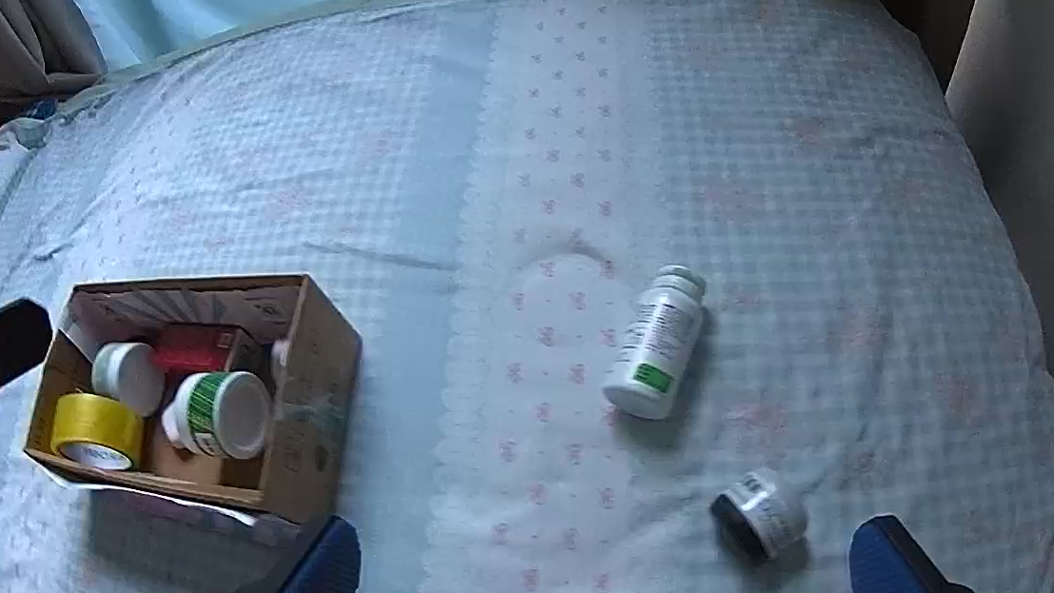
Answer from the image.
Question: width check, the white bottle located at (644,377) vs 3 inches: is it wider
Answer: No

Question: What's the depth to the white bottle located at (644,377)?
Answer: The white bottle located at (644,377) sits about 37.3 centimeters away.

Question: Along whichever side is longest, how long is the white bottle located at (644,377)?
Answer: Best guess, 11.2 centimeters.

